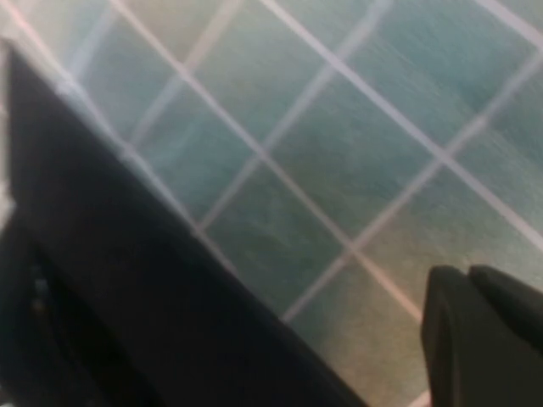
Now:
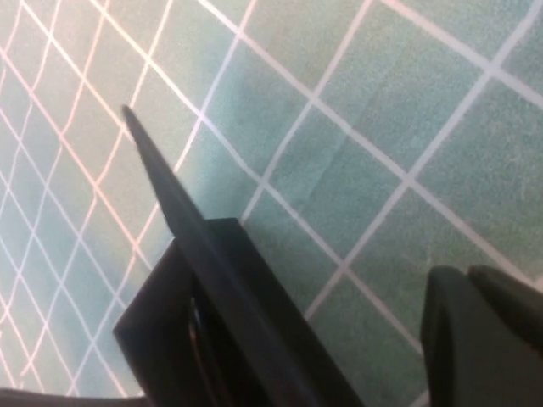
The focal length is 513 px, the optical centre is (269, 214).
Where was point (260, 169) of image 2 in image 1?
[123, 135]
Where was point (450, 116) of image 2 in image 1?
[295, 97]
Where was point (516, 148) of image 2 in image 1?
[346, 129]
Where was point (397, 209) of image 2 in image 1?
[249, 178]
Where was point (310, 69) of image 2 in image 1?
[175, 41]
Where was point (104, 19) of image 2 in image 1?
out of view
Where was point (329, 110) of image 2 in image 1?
[191, 83]
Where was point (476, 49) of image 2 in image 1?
[319, 39]
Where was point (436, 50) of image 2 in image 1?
[286, 37]
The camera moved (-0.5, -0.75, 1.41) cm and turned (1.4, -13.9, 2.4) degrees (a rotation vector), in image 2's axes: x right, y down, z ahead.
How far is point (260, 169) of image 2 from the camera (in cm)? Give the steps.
Same point in image 1: (123, 135)
Lens distortion: small
Without the rotation = (123, 135) rotated by (-1.4, 13.9, -2.4) degrees = (249, 154)
Disparity in y = 154 - 169 = -15 px
Pixels from centre = 154 - 214 = -60 px
Depth = (focal length * move down - pixels from centre * move ahead) / disparity = (513 * (-0.75) - (-60) * 1.41) / (-15) = (-384.75 - (-84.6)) / (-15) = -300.15 / (-15) = 20.0 cm
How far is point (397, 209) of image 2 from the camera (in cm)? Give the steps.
Same point in image 1: (249, 178)
Lens distortion: small
Without the rotation = (249, 178) rotated by (-1.4, 13.9, -2.4) degrees = (374, 188)
Disparity in x = 374 - 397 = -23 px
Pixels from centre = 374 - 269 = 105 px
Depth = (focal length * move right - pixels from centre * move ahead) / disparity = (513 * (-0.5) - 105 * 1.41) / (-23) = (-256.5 - 148.05) / (-23) = -404.55 / (-23) = 17.6 cm
